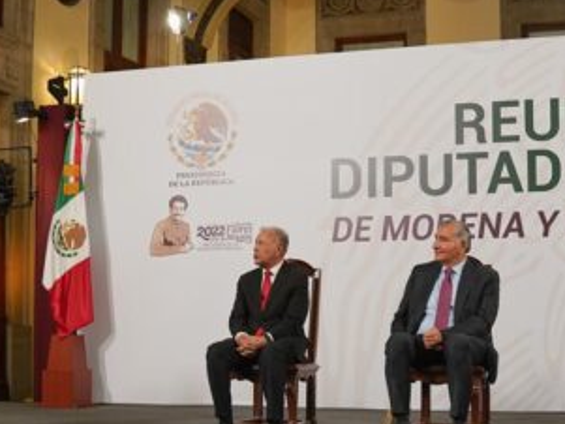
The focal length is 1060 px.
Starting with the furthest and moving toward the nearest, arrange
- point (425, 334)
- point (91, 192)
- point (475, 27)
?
1. point (475, 27)
2. point (91, 192)
3. point (425, 334)

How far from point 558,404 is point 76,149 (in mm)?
3430

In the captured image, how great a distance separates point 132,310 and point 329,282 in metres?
1.35

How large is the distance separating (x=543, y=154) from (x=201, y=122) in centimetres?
219

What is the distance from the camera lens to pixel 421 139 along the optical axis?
6.41 m

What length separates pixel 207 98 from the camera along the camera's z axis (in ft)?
22.6

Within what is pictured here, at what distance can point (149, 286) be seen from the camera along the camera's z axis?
6.94 m

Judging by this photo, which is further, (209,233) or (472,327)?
(209,233)

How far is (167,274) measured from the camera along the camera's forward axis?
22.6ft

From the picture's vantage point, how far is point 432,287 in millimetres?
4677

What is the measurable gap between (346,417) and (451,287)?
1568mm

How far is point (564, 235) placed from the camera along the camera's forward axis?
6.08 metres

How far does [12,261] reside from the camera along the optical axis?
8.71 m

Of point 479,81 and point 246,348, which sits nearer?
point 246,348

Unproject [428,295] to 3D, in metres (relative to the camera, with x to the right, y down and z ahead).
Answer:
(0.65, 0.37, 4.67)

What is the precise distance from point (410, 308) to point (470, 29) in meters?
7.73

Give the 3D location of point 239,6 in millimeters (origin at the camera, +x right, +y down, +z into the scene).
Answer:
(-484, -2357, 12293)

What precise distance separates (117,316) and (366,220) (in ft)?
5.82

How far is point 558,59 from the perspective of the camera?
6.18 metres

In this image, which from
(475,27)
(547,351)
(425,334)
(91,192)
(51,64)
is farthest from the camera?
(475,27)

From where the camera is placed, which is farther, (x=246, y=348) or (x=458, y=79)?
(x=458, y=79)

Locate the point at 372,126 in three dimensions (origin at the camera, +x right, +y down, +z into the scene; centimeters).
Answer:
(56, -53, 652)

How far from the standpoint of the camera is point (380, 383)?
6.36 m
